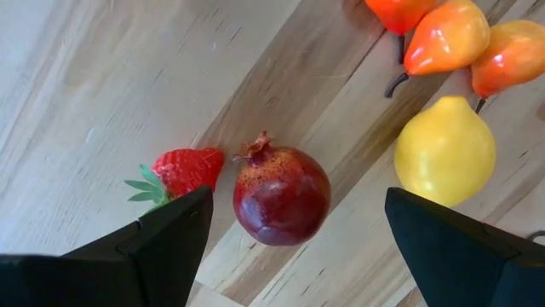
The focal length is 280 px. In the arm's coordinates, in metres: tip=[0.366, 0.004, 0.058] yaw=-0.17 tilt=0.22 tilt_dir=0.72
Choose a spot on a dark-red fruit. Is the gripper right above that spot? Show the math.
Dark-red fruit: at (281, 195)
Spot straight below the gripper: (295, 197)
Offset right in the image: about -0.006 m
Offset up in the image: about 0.001 m
Image right, in the arm's axes = (cos(yaw), sin(yaw)) = (cos(-0.17), sin(-0.17)) = (0.986, -0.169)
Image up, in the arm's axes = (-sin(yaw), cos(yaw)) = (0.169, 0.986)
Move = offset right * image right + offset up * image up = -0.006 * (0.986, -0.169) + 0.001 * (0.169, 0.986) = (-0.006, 0.002) m
Target = tip + move = (0.366, 0.004) + (-0.006, 0.002) = (0.360, 0.006) m
Distance to move = sqrt((-0.006)^2 + 0.002^2) = 0.006 m
Lined up (within 0.02 m)? 0.006 < 0.02, so yes
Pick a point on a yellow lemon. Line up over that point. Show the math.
Yellow lemon: at (444, 153)
Spot straight below the gripper: (295, 197)
Offset right in the image: about 0.069 m
Offset up in the image: about 0.017 m
Image right, in the arm's axes = (cos(yaw), sin(yaw)) = (cos(-0.17), sin(-0.17)) = (0.986, -0.169)
Image up, in the arm's axes = (-sin(yaw), cos(yaw)) = (0.169, 0.986)
Move = offset right * image right + offset up * image up = 0.069 * (0.986, -0.169) + 0.017 * (0.169, 0.986) = (0.071, 0.005) m
Target = tip + move = (0.366, 0.004) + (0.071, 0.005) = (0.437, 0.009) m
Distance to move = sqrt(0.071^2 + 0.005^2) = 0.071 m
Already lined up (within 0.02 m)? 0.071 >= 0.02, so no
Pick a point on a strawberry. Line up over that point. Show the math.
Strawberry: at (178, 173)
Spot straight below the gripper: (295, 197)
Offset right in the image: about -0.051 m
Offset up in the image: about 0.007 m
Image right, in the arm's axes = (cos(yaw), sin(yaw)) = (cos(-0.17), sin(-0.17)) = (0.986, -0.169)
Image up, in the arm's axes = (-sin(yaw), cos(yaw)) = (0.169, 0.986)
Move = offset right * image right + offset up * image up = -0.051 * (0.986, -0.169) + 0.007 * (0.169, 0.986) = (-0.049, 0.016) m
Target = tip + move = (0.366, 0.004) + (-0.049, 0.016) = (0.317, 0.020) m
Distance to move = sqrt((-0.049)^2 + 0.016^2) = 0.052 m
Already lined up (within 0.02 m)? 0.052 >= 0.02, so no
